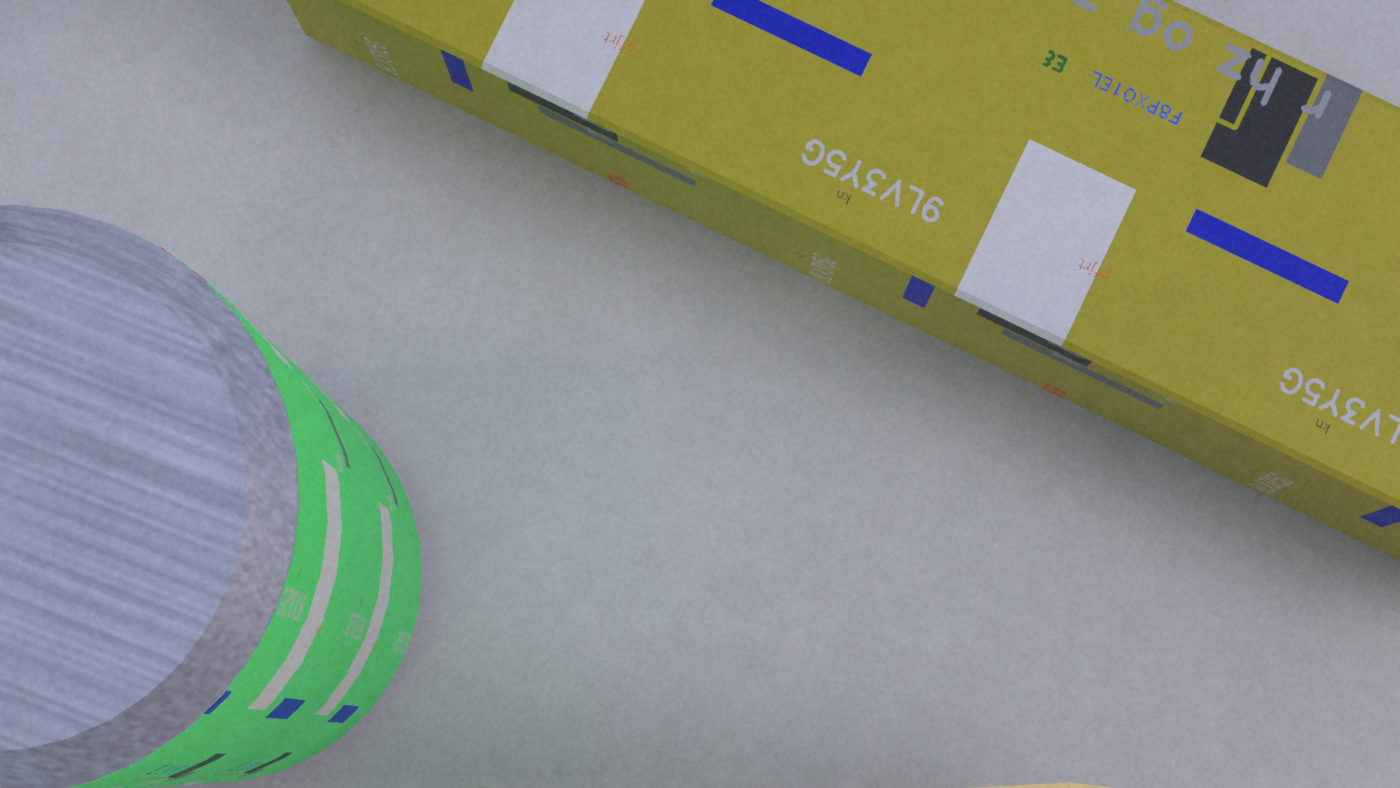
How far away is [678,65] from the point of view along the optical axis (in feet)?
1.246

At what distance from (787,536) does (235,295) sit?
7.9cm

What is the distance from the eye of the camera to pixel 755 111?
0.379 meters

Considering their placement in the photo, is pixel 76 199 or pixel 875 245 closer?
pixel 875 245

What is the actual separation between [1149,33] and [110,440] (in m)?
0.154

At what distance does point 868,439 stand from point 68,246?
6.09 inches

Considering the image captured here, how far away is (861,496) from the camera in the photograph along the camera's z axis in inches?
16.26

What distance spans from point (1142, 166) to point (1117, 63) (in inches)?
0.51

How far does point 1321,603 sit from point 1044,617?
0.118ft

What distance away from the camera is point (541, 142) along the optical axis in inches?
16.25

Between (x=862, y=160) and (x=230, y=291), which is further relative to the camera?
(x=230, y=291)

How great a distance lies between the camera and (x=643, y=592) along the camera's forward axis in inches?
16.20

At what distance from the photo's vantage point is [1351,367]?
0.376 m

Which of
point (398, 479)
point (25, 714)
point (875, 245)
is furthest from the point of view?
point (398, 479)

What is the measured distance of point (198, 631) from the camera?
277 millimetres

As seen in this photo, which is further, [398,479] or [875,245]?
[398,479]

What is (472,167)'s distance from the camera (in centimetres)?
41.8

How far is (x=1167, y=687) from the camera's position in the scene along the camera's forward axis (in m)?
0.410

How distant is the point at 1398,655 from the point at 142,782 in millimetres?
175

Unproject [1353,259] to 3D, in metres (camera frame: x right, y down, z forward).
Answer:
(0.078, -0.016, 0.377)

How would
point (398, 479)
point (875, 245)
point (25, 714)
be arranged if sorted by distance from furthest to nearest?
point (398, 479)
point (875, 245)
point (25, 714)

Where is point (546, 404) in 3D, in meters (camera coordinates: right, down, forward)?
(-0.020, 0.001, 0.414)

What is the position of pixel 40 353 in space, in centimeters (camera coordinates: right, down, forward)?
(-5.8, -0.4, 28.0)
